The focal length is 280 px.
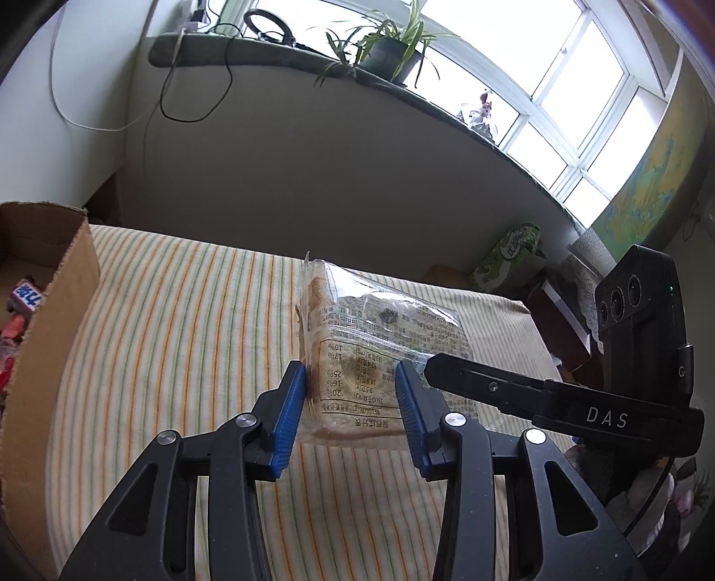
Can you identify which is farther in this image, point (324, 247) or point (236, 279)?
point (324, 247)

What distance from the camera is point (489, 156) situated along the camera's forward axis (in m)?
0.59

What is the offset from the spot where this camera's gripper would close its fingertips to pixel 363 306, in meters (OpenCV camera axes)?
(0.006, -0.030, 0.006)

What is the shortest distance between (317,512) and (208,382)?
0.11m

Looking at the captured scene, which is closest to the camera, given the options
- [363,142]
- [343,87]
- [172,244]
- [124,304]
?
[124,304]

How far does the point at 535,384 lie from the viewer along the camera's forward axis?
94 millimetres

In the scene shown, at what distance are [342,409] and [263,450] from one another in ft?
0.14

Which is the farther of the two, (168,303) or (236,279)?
(236,279)

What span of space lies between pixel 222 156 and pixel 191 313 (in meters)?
0.46

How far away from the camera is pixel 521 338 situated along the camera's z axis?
0.35 m

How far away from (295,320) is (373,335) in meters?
0.11

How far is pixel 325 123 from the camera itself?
0.48 metres

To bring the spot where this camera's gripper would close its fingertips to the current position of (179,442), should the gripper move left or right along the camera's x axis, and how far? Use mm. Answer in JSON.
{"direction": "left", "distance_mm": 50}

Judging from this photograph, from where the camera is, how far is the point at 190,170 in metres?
0.49

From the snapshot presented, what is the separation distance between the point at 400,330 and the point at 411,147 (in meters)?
0.56

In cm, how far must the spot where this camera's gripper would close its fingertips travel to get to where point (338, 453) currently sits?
8.0

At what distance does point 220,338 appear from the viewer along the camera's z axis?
183mm

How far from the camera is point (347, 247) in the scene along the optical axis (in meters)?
0.75

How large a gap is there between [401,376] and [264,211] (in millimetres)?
608

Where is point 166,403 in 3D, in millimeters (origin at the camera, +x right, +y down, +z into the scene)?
(-118, 67, 136)

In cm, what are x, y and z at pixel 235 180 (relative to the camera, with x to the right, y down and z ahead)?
(-26.0, -26.1, 53.7)

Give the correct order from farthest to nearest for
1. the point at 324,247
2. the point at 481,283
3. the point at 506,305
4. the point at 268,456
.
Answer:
the point at 481,283 → the point at 324,247 → the point at 506,305 → the point at 268,456

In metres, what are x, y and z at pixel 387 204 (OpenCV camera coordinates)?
(0.089, -0.235, 0.662)

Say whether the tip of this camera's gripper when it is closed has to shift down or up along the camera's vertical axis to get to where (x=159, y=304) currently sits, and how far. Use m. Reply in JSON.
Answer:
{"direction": "up", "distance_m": 0.030}

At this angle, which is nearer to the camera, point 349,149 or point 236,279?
point 236,279

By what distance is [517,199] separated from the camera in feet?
2.31

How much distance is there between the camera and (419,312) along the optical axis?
0.16 meters
